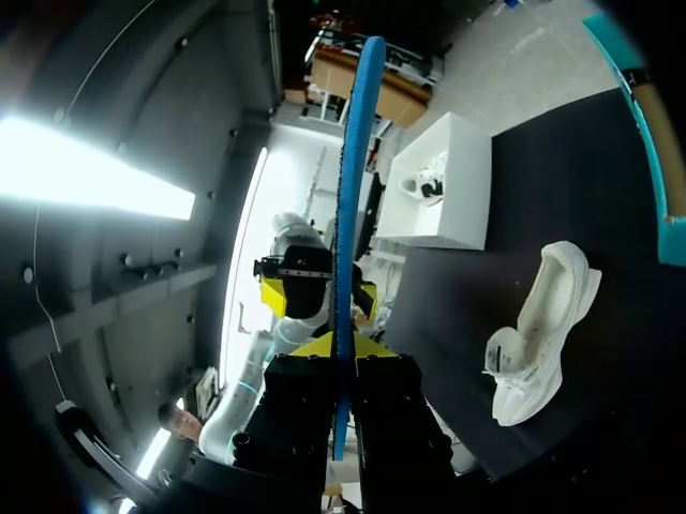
farthest of the surface at (161, 221) and the surface at (192, 167) = surface at (192, 167)
depth reading for the surface at (351, 166) (m) = 0.07
camera depth of the surface at (206, 137) (m) = 3.11
which farther the surface at (202, 272) or the surface at (516, 185) = surface at (202, 272)
range to the surface at (387, 151) (m) = 4.04
